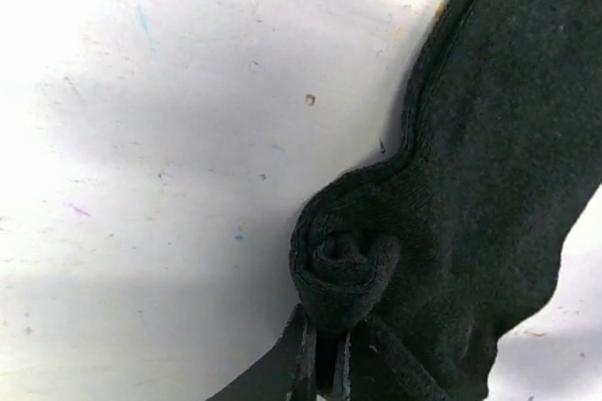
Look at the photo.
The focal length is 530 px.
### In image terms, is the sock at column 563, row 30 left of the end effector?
nope

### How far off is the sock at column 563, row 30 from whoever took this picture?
around 6.2 inches

